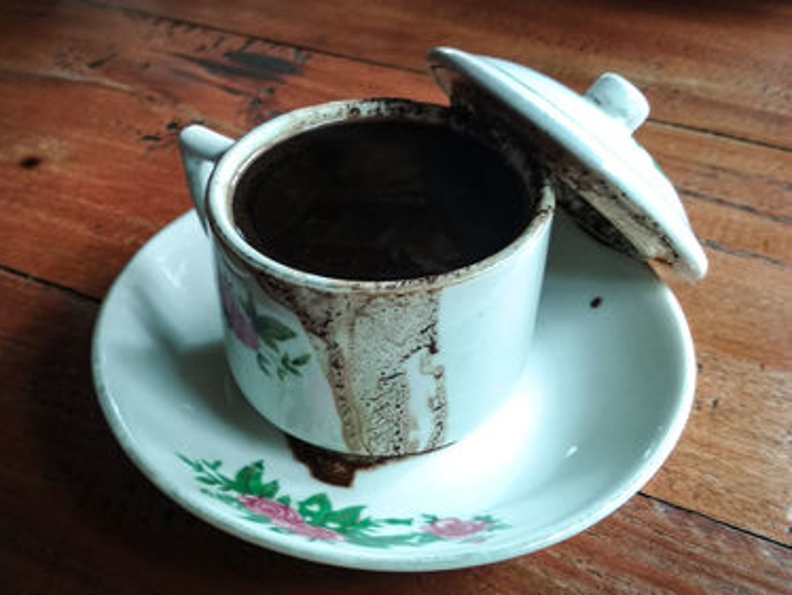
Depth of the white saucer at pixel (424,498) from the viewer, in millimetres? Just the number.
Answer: 335
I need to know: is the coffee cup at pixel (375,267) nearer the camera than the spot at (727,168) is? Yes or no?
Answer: yes
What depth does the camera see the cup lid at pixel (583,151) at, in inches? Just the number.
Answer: 12
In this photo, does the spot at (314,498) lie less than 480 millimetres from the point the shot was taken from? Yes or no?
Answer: yes
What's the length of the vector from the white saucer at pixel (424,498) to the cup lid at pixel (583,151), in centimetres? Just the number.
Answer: 9
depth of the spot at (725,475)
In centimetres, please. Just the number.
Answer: 34
